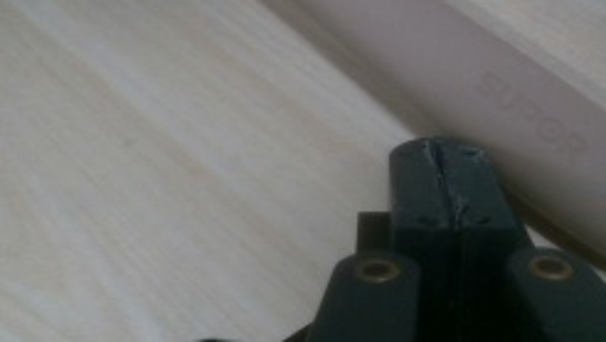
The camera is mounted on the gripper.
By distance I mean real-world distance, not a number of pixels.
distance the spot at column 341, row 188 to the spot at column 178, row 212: 5 centimeters
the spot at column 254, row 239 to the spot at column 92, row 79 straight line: 7 centimeters
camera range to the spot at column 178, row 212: 15 centimeters
